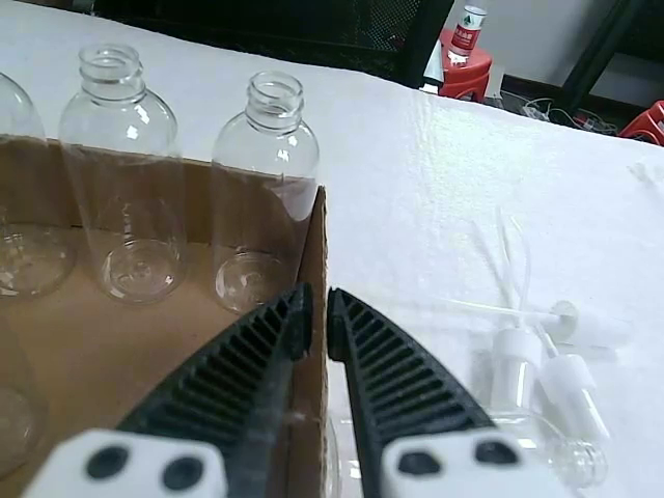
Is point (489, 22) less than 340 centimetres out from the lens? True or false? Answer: True.
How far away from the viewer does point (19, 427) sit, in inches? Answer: Close to 7.4 inches.
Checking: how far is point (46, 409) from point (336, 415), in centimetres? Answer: Estimated: 12.2 centimetres.
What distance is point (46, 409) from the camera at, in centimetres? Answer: The depth is 19.4 centimetres.
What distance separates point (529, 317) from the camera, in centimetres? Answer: Close to 28.2 centimetres.
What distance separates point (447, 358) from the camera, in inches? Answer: 9.8 inches, roughly.
